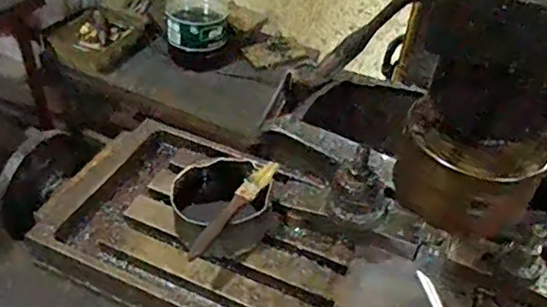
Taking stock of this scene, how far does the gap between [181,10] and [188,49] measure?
114mm

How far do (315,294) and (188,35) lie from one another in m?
1.133

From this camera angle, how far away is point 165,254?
59.5cm

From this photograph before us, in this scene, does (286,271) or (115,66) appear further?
(115,66)

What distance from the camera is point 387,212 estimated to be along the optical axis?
1.942 feet

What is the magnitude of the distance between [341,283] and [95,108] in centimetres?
138.0

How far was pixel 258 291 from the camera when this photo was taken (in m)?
0.574

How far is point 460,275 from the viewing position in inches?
22.57

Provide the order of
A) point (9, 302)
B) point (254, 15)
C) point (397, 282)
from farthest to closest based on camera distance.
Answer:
point (254, 15) > point (9, 302) > point (397, 282)

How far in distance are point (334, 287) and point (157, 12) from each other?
4.796 feet

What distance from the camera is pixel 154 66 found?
1546mm

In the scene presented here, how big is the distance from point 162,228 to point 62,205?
0.406 feet

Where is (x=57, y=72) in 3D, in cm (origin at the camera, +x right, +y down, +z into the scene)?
(-67.3, -25.3, 170.7)

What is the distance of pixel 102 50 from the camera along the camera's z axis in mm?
1614

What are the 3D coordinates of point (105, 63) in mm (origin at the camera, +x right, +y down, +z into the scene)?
(-497, -266, 1619)

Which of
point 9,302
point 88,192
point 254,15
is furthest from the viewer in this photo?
point 254,15

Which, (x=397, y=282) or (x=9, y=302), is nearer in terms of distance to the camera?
(x=397, y=282)

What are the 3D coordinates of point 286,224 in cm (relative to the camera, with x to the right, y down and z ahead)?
(1.4, 8.1, 62.7)

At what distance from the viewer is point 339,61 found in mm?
436

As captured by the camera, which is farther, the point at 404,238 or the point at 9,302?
the point at 9,302

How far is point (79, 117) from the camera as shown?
1.774 m

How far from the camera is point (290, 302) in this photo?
0.564 m

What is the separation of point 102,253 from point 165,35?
1.097 m
